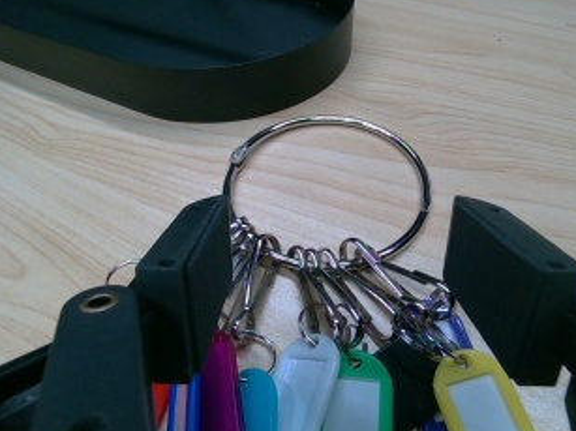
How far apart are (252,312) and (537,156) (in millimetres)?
144

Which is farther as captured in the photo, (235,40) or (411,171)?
(235,40)

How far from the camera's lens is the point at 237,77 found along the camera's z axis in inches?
7.33

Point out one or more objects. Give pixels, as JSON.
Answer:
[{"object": "ring", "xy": [327, 188]}]

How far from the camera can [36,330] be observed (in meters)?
0.137

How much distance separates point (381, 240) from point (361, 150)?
51 mm

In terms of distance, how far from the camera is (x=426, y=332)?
11.8 centimetres

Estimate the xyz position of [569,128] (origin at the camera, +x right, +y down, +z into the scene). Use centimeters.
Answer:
(13.6, -4.2, 18.9)

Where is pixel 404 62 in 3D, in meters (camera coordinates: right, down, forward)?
(0.068, -0.089, 0.233)

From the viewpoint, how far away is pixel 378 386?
0.110 m

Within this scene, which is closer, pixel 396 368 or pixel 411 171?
pixel 396 368

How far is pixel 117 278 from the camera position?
0.148 m

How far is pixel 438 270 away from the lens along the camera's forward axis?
14.3 cm

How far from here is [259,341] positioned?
0.129 metres

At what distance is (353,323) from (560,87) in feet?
0.608

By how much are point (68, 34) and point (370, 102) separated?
0.680 feet

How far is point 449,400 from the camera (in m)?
0.106

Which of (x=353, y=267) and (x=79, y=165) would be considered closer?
(x=353, y=267)
